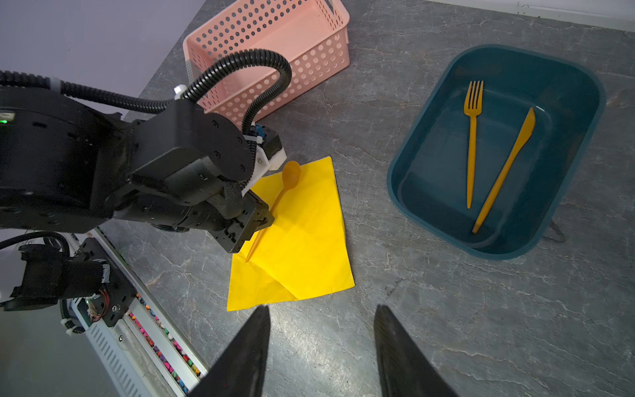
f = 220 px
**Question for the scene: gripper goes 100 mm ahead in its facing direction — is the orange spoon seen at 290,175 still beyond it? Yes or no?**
Yes

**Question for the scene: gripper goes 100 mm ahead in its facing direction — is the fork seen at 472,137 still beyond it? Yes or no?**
Yes

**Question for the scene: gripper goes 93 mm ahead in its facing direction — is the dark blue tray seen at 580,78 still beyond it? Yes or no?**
Yes

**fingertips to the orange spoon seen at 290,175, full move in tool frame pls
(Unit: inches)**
1.9 to the left, 2.5 down, 11.6 forward

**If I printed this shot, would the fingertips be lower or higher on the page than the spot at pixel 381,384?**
Higher

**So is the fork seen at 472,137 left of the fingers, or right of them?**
right

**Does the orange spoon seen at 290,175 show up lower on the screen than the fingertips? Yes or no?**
No

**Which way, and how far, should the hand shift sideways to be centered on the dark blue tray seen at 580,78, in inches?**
12.0 to the right

